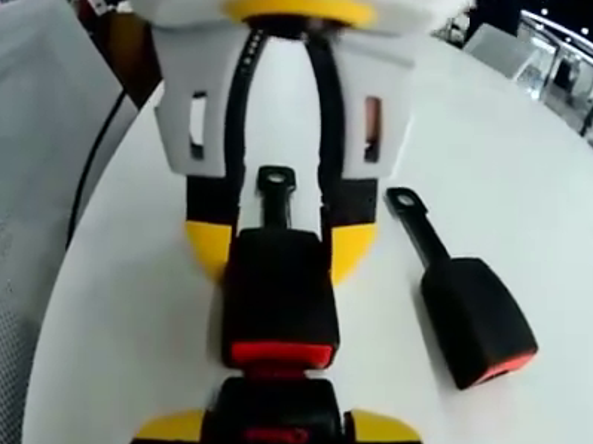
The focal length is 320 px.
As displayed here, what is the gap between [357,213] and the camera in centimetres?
13.7

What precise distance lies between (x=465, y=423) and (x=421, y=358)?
1.80 inches

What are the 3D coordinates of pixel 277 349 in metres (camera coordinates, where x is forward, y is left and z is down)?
(0.118, 0.007, 0.051)

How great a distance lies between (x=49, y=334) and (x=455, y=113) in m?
0.539

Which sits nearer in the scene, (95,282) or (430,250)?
(95,282)

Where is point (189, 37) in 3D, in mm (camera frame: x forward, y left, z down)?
(88, 33, -63)

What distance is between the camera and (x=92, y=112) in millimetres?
252

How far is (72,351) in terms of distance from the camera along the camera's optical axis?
0.124 m

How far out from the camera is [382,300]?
6.73 inches

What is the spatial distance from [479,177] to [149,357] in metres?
0.333

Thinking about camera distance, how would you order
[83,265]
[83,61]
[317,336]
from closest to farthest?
[317,336], [83,265], [83,61]

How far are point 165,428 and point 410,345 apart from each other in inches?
5.07

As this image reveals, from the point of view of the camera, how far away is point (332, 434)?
94 millimetres

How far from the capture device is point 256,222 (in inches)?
7.98

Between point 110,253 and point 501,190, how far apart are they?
0.357m

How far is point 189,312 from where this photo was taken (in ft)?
0.496

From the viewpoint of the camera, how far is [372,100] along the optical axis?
11.2cm

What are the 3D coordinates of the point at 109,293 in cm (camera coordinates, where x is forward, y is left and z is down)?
(15.2, 10.6, 3.7)

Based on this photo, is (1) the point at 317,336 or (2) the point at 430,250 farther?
(2) the point at 430,250

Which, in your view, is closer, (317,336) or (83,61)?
(317,336)

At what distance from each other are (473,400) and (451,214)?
0.491 ft

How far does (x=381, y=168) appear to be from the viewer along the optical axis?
0.126m

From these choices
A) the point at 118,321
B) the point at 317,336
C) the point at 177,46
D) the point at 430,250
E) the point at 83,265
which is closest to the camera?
the point at 177,46
